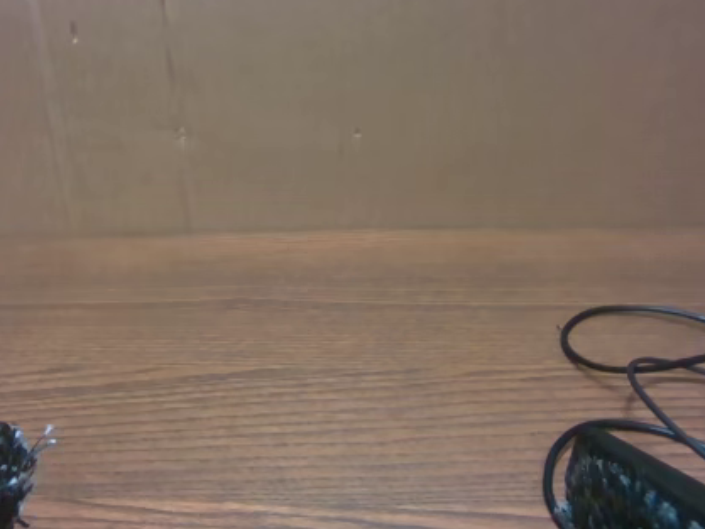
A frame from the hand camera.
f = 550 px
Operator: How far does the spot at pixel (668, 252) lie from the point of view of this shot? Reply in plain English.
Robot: About 585 mm.
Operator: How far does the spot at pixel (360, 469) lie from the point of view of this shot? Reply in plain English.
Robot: About 326 mm.
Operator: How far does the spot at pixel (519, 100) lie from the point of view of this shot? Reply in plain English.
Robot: About 580 mm.
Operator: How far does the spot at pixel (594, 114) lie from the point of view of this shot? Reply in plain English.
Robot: About 588 mm.
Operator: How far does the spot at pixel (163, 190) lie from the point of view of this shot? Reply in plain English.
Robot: About 614 mm.
